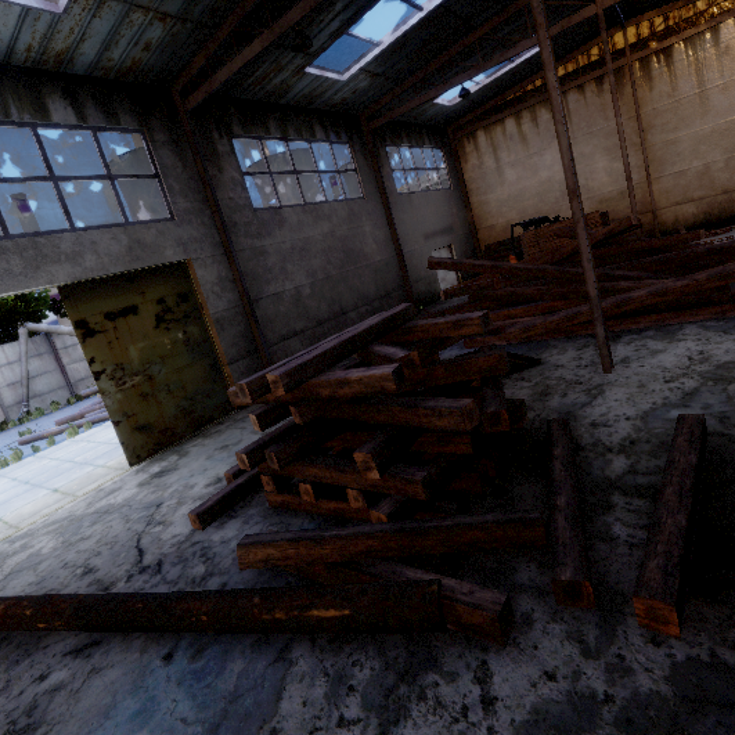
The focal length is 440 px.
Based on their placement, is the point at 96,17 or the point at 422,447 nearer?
the point at 422,447

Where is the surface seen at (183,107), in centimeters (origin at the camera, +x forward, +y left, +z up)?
(1002, 438, 621)

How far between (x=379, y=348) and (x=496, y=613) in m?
3.09

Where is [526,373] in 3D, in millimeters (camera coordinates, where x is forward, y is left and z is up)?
(8038, -2837, -66)

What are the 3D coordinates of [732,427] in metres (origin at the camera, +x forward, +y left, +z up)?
(4.82, -3.83, -0.60)

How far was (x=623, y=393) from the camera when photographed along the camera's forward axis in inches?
245

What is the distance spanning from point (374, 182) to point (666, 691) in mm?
16615

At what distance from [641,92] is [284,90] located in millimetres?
15021

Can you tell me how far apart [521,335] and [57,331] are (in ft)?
73.9

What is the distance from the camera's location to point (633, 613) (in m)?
3.14

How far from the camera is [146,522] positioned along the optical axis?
6.53 meters

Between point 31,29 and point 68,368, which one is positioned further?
point 68,368

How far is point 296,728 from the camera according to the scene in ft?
9.89

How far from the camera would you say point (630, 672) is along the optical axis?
280 centimetres

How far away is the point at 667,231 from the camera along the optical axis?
19.1 metres

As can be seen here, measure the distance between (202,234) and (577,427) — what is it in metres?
9.14

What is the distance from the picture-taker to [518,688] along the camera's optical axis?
2881 mm

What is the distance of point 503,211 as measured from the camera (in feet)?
73.4

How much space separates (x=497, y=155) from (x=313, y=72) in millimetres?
12746

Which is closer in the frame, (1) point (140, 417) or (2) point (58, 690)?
(2) point (58, 690)

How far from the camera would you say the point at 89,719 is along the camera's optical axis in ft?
11.6

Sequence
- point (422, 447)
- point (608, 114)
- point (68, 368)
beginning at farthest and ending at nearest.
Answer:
1. point (68, 368)
2. point (608, 114)
3. point (422, 447)

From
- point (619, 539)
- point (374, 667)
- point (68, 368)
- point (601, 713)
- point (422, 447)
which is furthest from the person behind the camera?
point (68, 368)
